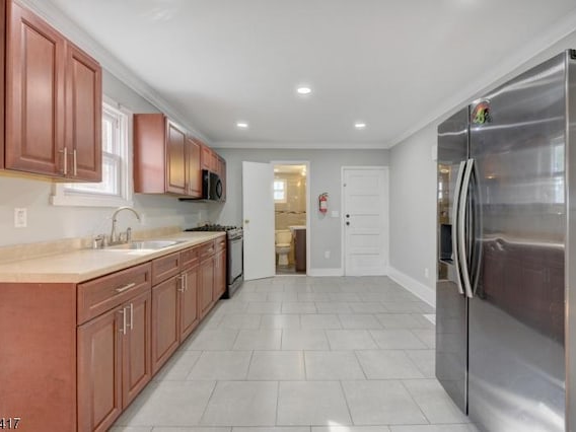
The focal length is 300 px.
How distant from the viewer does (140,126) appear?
296cm

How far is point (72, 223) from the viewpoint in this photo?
85.0 inches

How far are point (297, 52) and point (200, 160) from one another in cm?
216

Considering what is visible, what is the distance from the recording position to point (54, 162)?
1.60m

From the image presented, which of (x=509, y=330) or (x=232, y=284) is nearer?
(x=509, y=330)

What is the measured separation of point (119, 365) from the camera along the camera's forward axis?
1.63 metres

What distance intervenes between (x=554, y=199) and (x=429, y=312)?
2761 mm

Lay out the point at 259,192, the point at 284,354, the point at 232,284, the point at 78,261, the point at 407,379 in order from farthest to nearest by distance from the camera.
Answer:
the point at 259,192 → the point at 232,284 → the point at 284,354 → the point at 407,379 → the point at 78,261

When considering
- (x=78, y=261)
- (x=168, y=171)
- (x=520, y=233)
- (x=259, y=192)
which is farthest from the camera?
(x=259, y=192)

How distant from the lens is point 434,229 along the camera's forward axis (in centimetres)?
377

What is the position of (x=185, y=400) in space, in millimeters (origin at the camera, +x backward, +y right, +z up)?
(-1928, -664, -1188)

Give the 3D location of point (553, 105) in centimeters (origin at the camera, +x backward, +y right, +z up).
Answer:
(-113, 101, 42)

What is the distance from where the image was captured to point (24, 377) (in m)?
1.32

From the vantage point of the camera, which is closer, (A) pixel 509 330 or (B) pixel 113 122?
(A) pixel 509 330

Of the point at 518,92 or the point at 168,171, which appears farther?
the point at 168,171

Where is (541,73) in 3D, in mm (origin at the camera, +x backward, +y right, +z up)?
(-1192, 1018, 573)

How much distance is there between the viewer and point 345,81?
287cm

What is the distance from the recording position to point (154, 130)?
2.97m

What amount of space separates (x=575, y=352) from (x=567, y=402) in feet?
0.63

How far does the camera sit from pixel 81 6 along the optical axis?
1.85 meters

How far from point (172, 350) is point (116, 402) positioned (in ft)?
2.49

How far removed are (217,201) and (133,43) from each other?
2.95 metres

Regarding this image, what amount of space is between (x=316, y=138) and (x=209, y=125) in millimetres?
1800
